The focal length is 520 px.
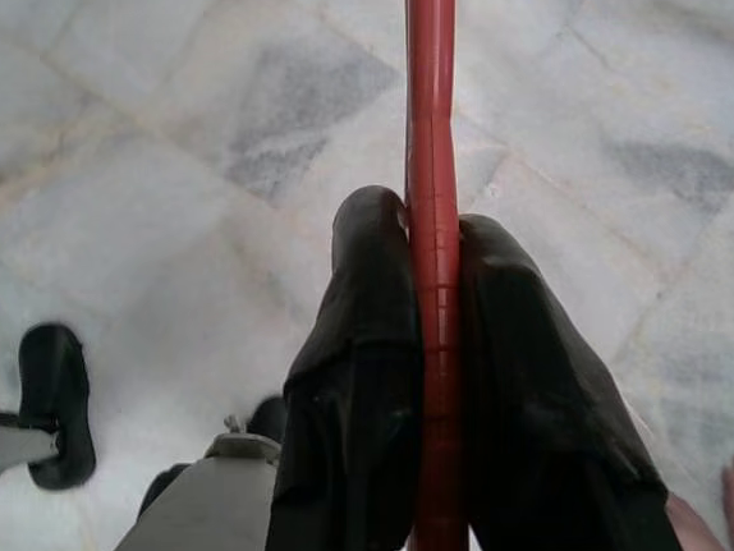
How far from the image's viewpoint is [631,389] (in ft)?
2.160

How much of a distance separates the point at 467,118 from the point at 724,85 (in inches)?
14.21

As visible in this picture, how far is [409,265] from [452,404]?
1.9 cm

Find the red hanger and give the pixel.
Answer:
(431, 116)

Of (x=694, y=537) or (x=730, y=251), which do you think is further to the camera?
(x=730, y=251)

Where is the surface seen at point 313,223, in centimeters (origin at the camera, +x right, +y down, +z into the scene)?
(-6.4, -6.5, 64.1)

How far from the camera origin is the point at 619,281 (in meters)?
0.667

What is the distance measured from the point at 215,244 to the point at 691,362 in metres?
0.621

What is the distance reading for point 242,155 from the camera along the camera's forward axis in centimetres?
64.1

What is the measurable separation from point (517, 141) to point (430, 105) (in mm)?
635

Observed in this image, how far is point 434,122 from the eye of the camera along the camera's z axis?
80 millimetres

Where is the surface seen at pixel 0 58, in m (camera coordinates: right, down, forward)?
(-0.447, -0.266, 0.627)

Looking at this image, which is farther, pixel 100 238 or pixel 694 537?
pixel 100 238

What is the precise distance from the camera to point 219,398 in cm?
61.5

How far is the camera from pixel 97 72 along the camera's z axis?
635mm

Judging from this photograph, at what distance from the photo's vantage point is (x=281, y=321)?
2.061 feet

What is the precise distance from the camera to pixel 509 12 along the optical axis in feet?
2.231
